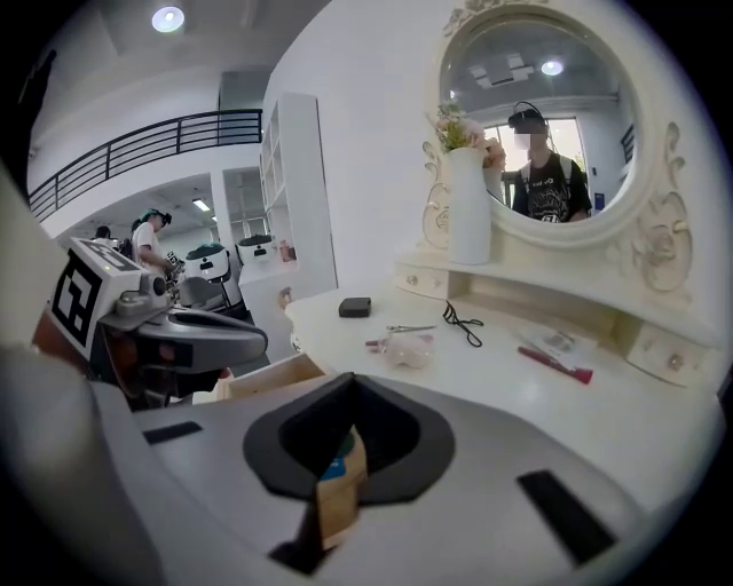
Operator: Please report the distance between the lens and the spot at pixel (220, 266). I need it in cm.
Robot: That's 181.4cm.
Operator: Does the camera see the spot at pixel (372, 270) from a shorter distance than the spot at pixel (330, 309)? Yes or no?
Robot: no
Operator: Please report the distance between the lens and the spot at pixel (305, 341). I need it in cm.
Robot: 29.9cm or so.
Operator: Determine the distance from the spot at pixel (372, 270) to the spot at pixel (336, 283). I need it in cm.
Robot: roughly 44.0cm
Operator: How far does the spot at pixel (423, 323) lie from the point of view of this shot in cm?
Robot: Close to 30.3cm.
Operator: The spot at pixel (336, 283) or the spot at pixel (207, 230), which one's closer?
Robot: That's the spot at pixel (336, 283).
